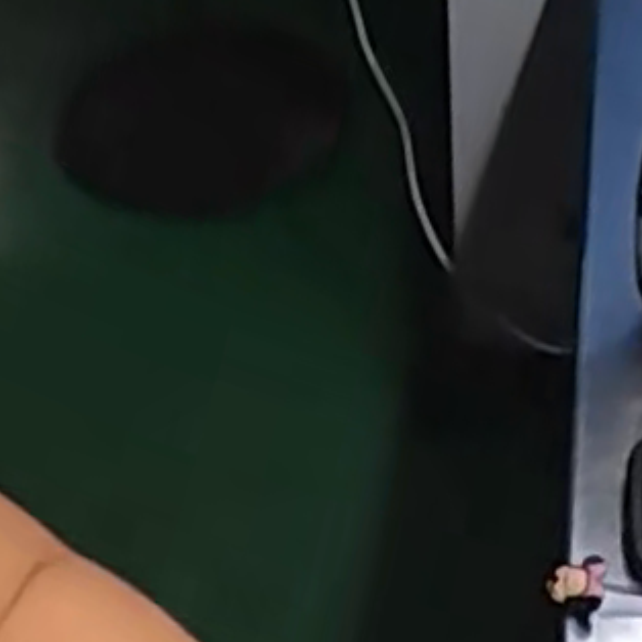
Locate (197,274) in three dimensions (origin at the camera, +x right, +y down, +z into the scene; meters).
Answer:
(-0.185, -0.069, 2.077)

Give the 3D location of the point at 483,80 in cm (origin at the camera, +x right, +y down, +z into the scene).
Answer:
(15.6, -23.2, 133.0)

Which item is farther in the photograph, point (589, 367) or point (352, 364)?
point (352, 364)

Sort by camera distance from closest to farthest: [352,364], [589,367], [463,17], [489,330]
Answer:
[589,367]
[463,17]
[489,330]
[352,364]

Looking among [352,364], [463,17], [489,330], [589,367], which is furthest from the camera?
[352,364]

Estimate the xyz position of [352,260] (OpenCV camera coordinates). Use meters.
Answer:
(0.044, -0.084, 1.925)

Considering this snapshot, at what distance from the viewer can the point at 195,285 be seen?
2.08 m

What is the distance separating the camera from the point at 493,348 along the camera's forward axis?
175.2 cm

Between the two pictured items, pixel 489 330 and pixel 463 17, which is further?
pixel 489 330

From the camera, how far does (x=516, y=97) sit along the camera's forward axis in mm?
1303

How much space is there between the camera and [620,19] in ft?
3.32

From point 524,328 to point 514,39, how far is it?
0.30 meters

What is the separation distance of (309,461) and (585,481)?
1.39 meters

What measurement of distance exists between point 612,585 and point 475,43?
82.7 centimetres

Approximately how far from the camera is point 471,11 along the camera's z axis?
128.9cm

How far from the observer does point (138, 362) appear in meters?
2.13

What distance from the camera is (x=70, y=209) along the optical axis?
7.005ft

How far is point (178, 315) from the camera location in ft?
6.92

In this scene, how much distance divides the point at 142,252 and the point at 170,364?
0.18 metres

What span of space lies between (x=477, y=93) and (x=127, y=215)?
877mm

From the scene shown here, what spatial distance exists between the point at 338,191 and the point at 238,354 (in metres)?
0.30

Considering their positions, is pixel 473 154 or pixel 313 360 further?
pixel 313 360

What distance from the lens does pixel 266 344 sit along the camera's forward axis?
6.708 feet
